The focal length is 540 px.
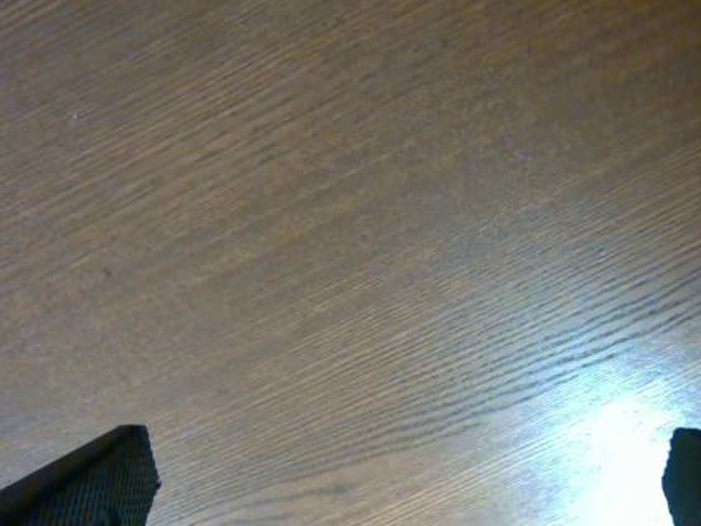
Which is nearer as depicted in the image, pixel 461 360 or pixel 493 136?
pixel 493 136

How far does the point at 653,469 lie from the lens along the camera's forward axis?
28.4 centimetres

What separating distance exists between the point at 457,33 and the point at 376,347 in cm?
15.9

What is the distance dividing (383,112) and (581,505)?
0.786 feet

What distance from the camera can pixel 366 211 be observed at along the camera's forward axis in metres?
0.265

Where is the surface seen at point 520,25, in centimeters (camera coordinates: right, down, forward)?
(8.1, -11.3, 24.6)

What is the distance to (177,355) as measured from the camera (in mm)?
282

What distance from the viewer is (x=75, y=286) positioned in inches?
10.92

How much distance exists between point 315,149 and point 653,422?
233mm

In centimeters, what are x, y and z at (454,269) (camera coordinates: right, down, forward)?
(5.3, 0.3, 26.8)

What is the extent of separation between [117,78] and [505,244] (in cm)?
20.1

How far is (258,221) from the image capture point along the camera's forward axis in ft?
0.879

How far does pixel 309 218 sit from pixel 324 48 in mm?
80

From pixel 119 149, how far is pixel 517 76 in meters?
0.193

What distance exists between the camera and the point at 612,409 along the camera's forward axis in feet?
0.914

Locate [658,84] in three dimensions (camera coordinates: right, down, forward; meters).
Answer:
(0.152, -0.088, 0.248)

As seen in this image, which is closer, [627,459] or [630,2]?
[630,2]

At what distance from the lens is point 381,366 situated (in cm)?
27.9

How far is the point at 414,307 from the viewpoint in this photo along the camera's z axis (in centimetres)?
27.3

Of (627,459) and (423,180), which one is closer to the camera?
(423,180)

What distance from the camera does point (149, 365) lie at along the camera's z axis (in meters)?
0.284
